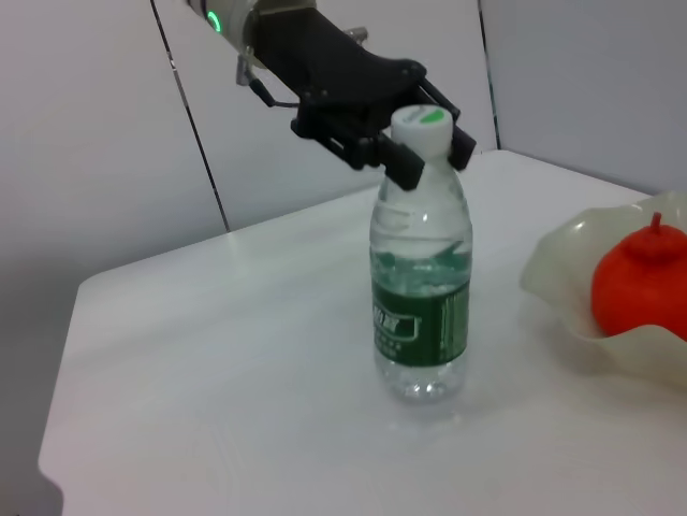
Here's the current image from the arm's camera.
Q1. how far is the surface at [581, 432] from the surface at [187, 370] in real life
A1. About 33.0cm.

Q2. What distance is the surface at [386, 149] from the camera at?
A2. About 35.3cm.

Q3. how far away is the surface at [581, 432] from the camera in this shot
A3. About 38.5cm.

